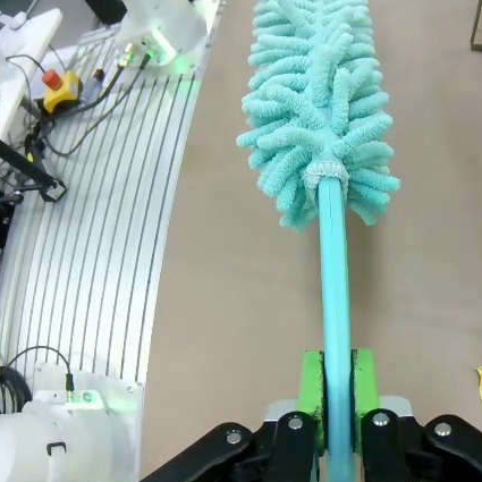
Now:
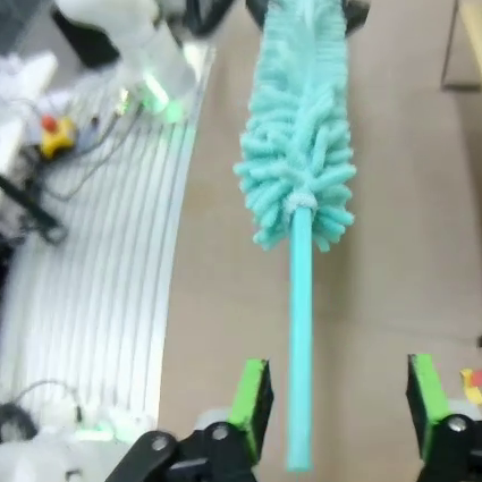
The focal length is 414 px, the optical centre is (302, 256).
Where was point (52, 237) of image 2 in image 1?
[51, 195]
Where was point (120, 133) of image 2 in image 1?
[124, 86]
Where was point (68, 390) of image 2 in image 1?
[61, 356]
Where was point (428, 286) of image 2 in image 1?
[446, 267]
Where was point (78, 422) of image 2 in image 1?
[70, 390]
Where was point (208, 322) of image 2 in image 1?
[202, 293]
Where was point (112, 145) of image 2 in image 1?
[116, 99]
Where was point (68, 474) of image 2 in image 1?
[50, 447]
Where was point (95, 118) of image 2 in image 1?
[100, 71]
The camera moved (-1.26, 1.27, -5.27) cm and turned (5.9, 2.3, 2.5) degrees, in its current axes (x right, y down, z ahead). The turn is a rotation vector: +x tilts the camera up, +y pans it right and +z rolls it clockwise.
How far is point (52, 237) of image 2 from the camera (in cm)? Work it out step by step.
Match in image 1: (51, 195)
Lens distortion: too large to triangulate
Estimated depth ≈ 76.3 cm
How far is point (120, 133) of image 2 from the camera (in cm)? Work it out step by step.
Match in image 1: (124, 86)
Lens distortion: too large to triangulate
Estimated depth ≈ 83.9 cm
